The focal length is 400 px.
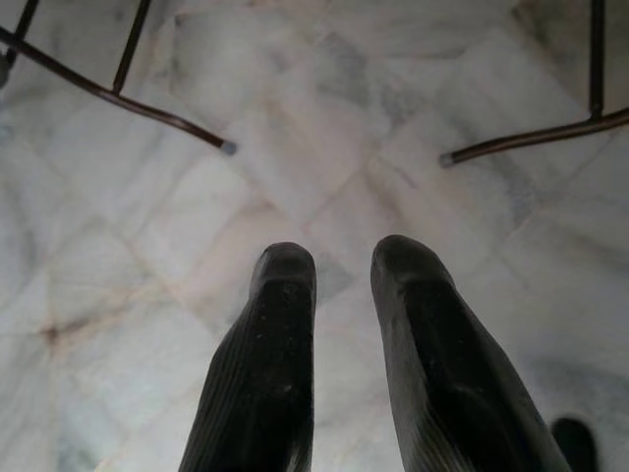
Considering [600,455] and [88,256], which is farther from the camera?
[88,256]

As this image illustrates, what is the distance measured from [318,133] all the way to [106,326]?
56.8cm

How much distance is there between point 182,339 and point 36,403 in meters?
0.310

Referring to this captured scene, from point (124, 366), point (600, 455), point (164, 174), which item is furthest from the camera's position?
point (164, 174)

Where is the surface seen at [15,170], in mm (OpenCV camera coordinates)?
(-680, -152, 898)

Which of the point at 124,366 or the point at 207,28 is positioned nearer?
the point at 124,366

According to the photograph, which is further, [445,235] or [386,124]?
[386,124]

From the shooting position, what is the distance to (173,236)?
0.799 meters

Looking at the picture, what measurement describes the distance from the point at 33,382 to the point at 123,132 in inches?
21.14

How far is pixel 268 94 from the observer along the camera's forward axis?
854 mm

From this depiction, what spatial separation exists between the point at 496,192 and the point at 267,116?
0.483 metres

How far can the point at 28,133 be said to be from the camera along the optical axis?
0.917 metres

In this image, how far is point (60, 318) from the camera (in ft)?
2.612

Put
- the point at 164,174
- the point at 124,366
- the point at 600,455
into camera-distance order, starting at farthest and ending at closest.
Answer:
the point at 164,174, the point at 124,366, the point at 600,455

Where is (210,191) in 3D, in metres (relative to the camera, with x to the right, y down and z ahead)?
(-0.214, -0.094, 0.812)

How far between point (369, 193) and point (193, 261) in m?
0.365

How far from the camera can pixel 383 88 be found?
0.839 m

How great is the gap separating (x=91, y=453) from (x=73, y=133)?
2.188 feet

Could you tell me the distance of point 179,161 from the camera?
84.1cm

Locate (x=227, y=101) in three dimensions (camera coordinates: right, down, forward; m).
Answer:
(-0.190, -0.293, 0.860)

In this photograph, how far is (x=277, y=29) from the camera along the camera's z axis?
891mm

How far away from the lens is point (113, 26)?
3.136 ft

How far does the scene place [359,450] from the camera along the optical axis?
2.107 feet
